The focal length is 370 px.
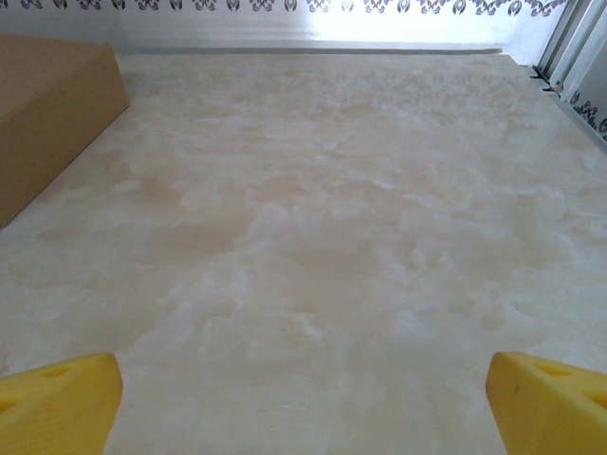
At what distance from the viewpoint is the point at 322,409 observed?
0.525 ft

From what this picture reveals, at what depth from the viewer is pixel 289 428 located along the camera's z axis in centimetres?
15.4

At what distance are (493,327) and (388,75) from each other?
0.905 ft

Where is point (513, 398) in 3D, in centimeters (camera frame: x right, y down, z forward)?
(4.8, 3.8, 8.4)

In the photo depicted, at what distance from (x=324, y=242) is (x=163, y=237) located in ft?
0.32

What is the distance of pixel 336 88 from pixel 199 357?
0.897 ft

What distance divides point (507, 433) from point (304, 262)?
0.453 feet

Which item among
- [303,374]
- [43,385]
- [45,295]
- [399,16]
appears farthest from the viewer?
[399,16]

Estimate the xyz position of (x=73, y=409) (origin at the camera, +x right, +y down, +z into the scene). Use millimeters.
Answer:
(-47, 36, 75)

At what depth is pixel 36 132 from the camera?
237 mm

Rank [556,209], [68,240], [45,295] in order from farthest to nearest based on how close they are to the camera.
[556,209], [68,240], [45,295]

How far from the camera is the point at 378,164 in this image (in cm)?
27.5

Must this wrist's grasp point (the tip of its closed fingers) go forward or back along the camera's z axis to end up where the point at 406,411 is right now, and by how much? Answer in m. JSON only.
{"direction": "forward", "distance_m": 0.066}

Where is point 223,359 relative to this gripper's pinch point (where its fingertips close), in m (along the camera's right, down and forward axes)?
(-0.038, 0.025, 0.080)

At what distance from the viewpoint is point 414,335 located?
184 mm

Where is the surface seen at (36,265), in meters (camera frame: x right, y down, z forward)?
(-0.150, 0.019, 0.207)

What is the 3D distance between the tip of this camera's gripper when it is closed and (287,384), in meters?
0.08

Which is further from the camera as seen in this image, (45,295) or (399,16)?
(399,16)

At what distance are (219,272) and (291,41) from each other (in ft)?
1.03

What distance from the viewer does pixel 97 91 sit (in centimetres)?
28.2

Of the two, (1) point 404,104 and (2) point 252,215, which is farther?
(1) point 404,104

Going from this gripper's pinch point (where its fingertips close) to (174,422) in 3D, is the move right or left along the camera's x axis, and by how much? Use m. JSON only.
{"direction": "left", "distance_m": 0.055}

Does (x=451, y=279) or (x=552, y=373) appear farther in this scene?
(x=451, y=279)

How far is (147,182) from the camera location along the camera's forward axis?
0.26 m

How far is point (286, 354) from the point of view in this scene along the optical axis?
176 millimetres

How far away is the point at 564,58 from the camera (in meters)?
0.41

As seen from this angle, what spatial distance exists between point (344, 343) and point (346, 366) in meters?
0.01
